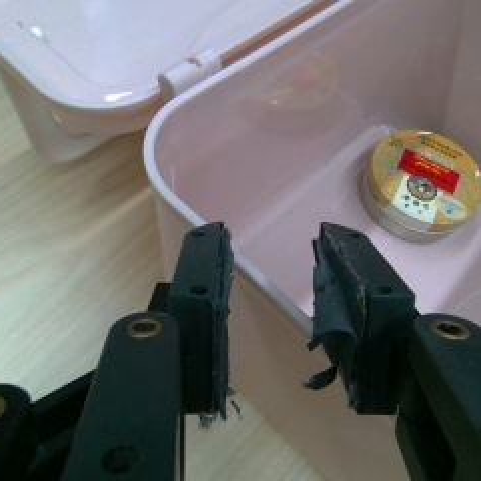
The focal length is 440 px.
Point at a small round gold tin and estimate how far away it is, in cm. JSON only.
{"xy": [421, 179], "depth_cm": 25.7}
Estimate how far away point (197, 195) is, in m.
0.183
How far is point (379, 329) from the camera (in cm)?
7.7
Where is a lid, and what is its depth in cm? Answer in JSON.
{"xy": [91, 49], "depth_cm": 18.3}
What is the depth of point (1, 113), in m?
0.279
